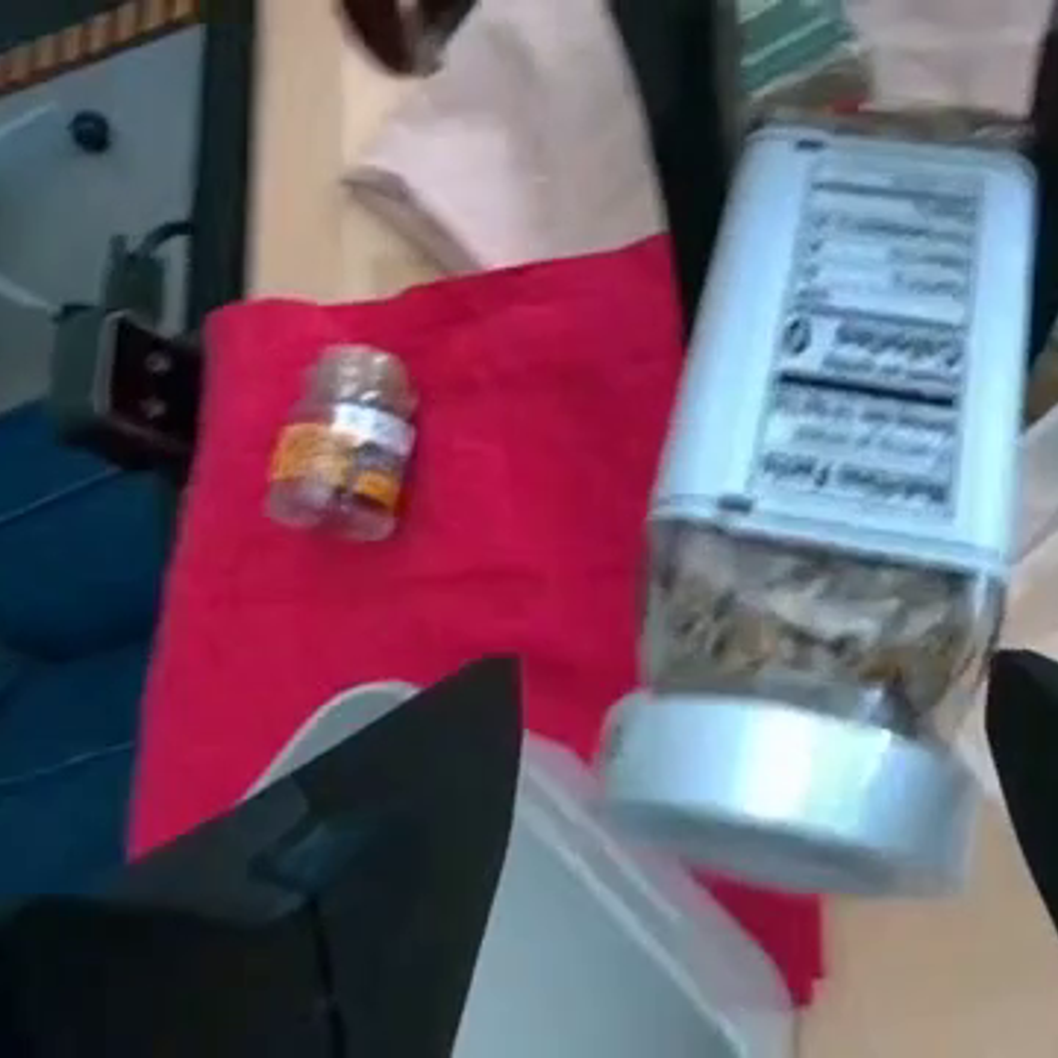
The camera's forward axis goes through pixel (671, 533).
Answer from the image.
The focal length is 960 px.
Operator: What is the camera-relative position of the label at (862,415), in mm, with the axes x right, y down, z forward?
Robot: (23, -13, 112)
